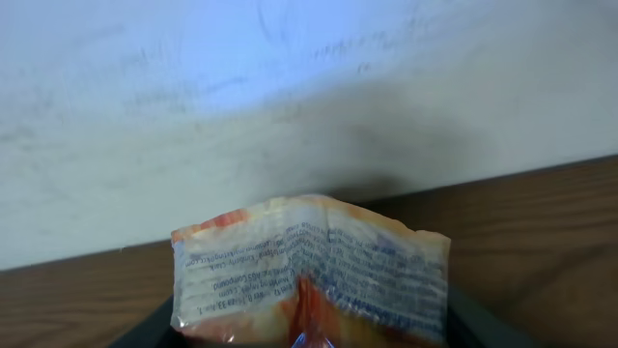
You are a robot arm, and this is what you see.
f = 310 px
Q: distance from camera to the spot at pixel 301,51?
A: about 15.5 centimeters
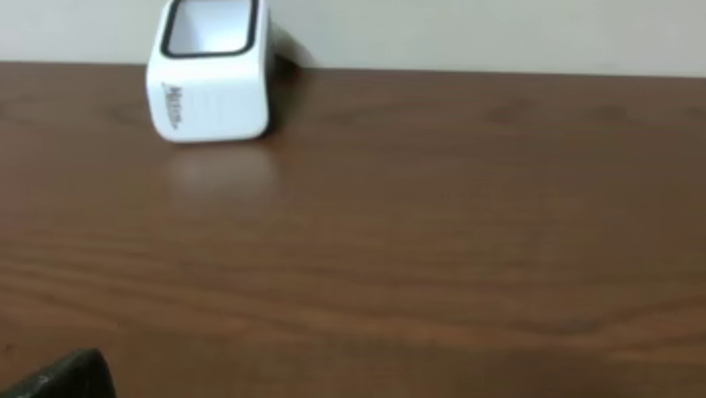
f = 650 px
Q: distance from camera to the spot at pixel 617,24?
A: about 55.1 centimeters
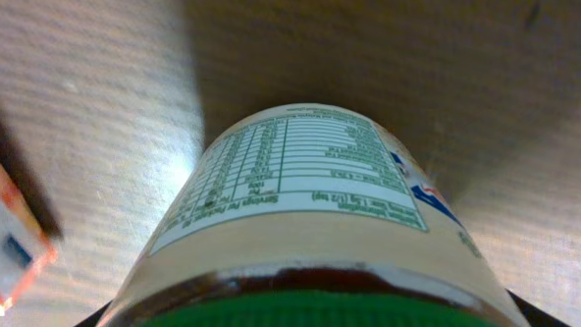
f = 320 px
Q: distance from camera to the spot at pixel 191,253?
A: about 5.1 centimeters
